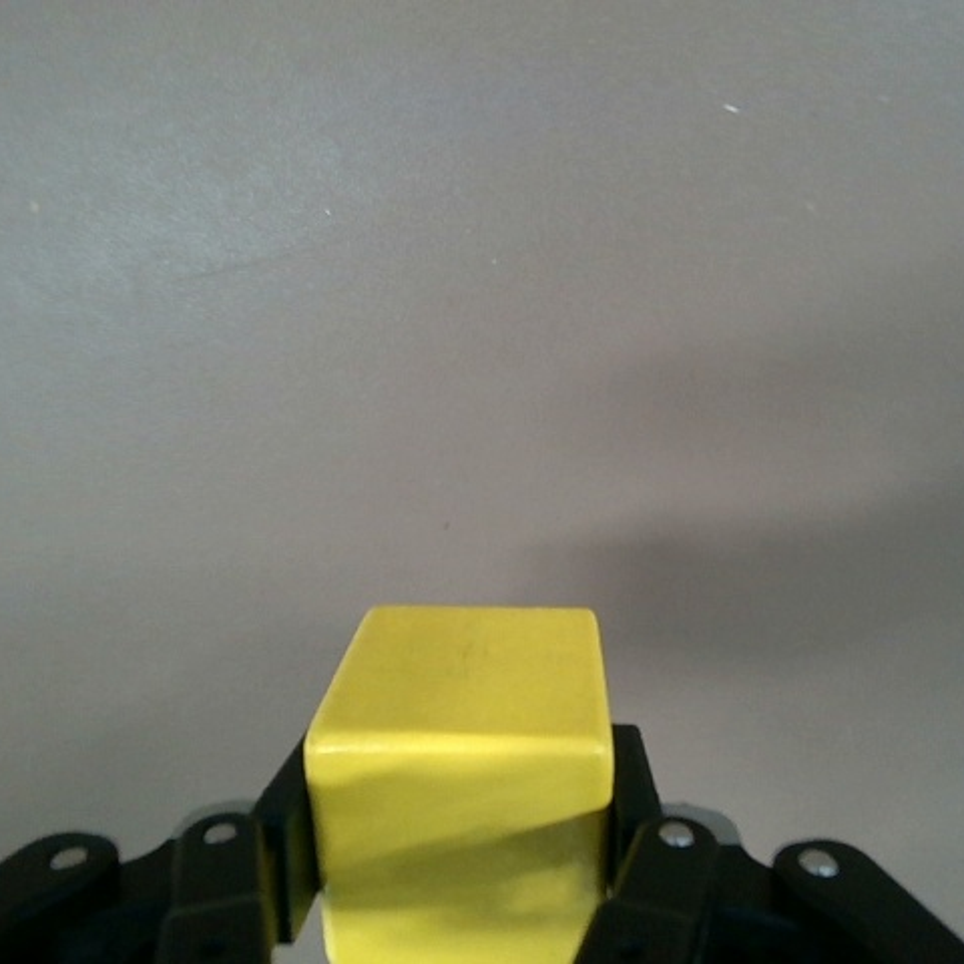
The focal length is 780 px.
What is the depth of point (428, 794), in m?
0.125
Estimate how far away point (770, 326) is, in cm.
23.5
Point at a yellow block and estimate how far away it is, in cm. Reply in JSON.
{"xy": [458, 744], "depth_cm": 12.4}
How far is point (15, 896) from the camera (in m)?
0.100
